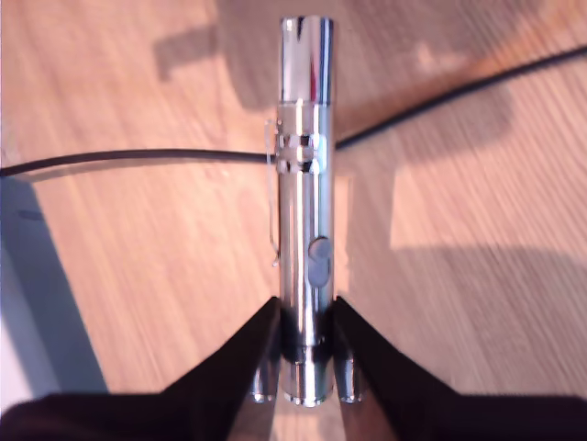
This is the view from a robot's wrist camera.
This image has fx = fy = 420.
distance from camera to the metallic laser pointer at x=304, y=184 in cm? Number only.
11.2
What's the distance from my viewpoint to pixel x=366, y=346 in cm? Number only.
9.6
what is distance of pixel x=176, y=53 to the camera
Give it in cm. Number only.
20.6
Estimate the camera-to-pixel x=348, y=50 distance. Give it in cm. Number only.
19.9
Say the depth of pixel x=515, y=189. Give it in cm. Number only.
19.3
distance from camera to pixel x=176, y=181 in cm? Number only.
20.7
